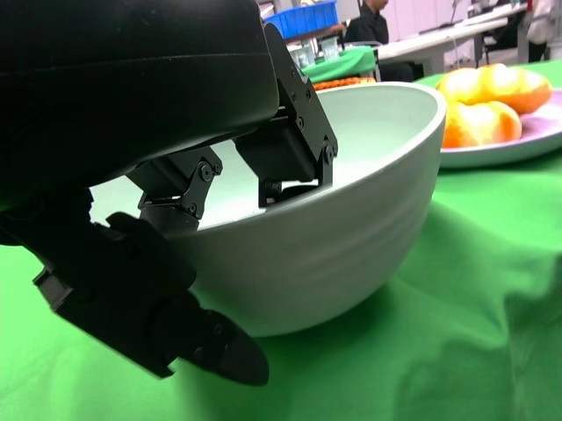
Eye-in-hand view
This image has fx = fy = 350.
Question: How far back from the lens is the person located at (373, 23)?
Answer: about 2.474 meters

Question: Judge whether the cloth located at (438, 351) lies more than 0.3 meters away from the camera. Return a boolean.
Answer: false

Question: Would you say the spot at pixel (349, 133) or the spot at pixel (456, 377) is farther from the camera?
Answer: the spot at pixel (349, 133)

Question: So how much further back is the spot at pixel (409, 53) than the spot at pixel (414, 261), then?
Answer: about 0.982 meters

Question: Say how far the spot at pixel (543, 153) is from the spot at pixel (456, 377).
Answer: about 0.237 meters

